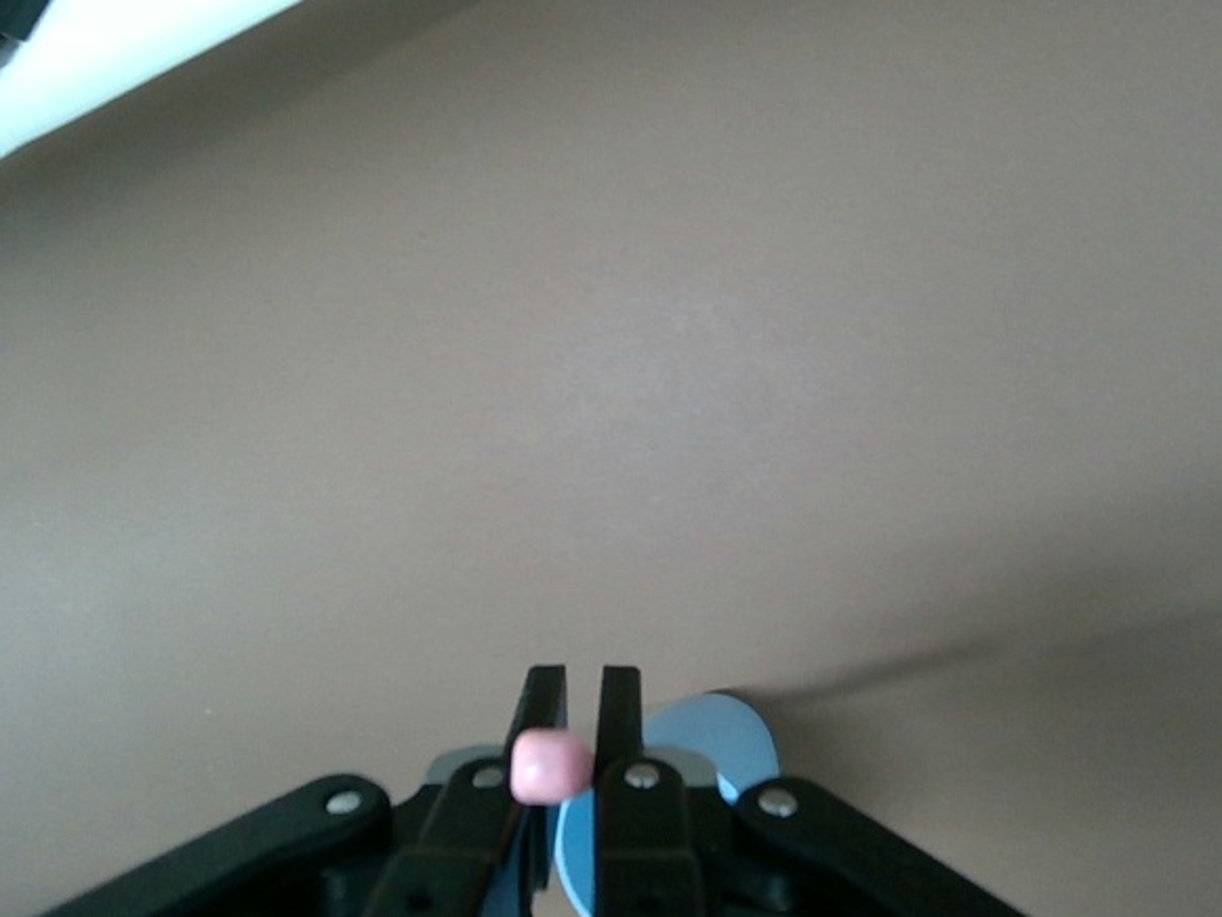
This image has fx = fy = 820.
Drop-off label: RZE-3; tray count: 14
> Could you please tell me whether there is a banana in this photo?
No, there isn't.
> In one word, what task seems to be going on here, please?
Gripping
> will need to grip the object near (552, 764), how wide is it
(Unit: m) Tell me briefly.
Just about 0.012 m.
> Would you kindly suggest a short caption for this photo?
Black gripper above a plain surface
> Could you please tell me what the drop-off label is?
RZE-3
